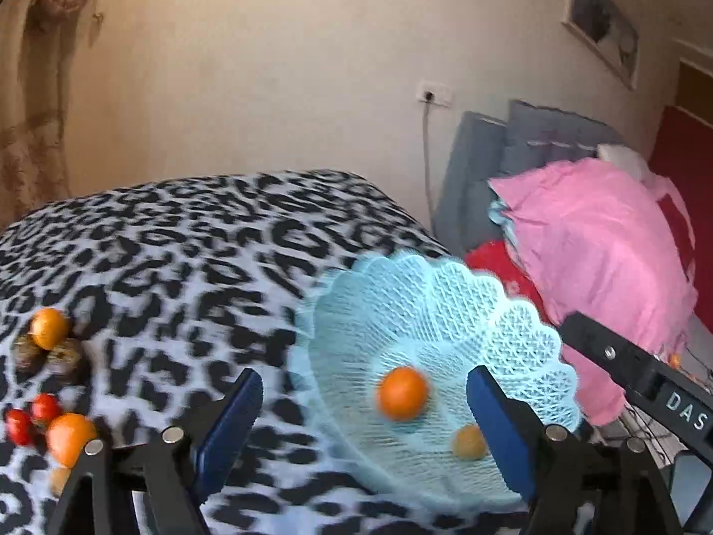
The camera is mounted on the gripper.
(1) Is the width of the orange located at column 402, row 394 above 0.02 metres? Return a boolean.
Solution: true
(2) Guess how far the black-and-white leopard-print cloth located at column 182, row 281 is from the lens. I need it in m.
Solution: 0.263
